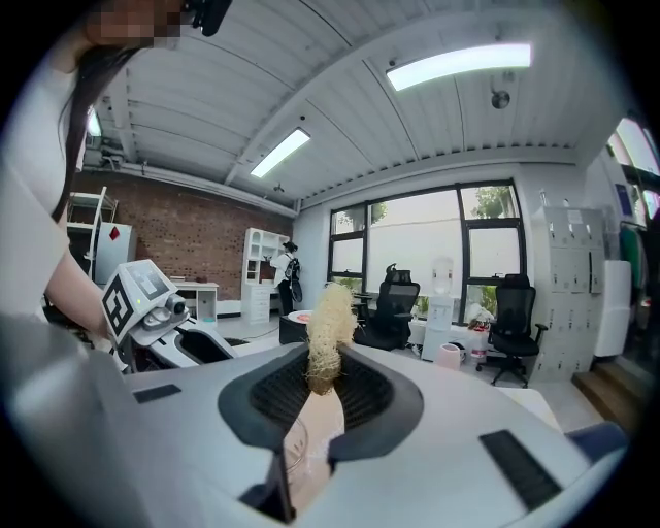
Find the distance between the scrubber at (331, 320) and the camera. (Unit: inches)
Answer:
4 inches
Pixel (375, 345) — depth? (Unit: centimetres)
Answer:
122 centimetres
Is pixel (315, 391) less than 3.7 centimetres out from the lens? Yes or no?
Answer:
No
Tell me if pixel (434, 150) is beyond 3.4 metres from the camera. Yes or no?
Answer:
No
